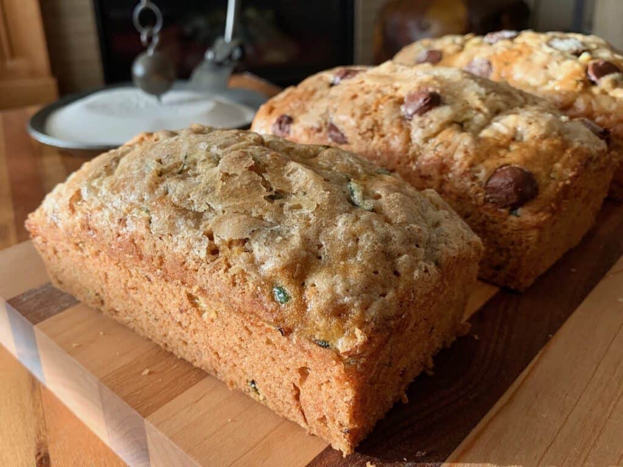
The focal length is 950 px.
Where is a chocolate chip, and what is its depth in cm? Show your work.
Pixel: (510, 187)
Edge pixels: (485, 191), (536, 183)
Size in pixels = √((536 - 485)² + (191 - 183)²) = 52 px
Physical size ≈ 1.9 cm
Depth = focal length · physical size / size in pixels = 950 · 1.9 / 52 = 34.7 cm
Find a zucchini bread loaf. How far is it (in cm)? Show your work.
Pixel: (266, 266)
Edge pixels: (45, 200), (460, 325)
Size in pixels = √((460 - 45)² + (325 - 200)²) = 433 px
Physical size ≈ 13.7 cm
Depth = focal length · physical size / size in pixels = 950 · 13.7 / 433 = 30.1 cm
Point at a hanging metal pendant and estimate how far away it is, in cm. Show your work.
Pixel: (153, 73)
Edge pixels: (137, 56), (169, 89)
Size in pixels = √((169 - 137)² + (89 - 56)²) = 46 px
Physical size ≈ 2.5 cm
Depth = focal length · physical size / size in pixels = 950 · 2.5 / 46 = 51.6 cm
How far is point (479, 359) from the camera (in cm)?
32.1
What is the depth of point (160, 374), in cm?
31.7
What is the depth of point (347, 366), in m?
0.27
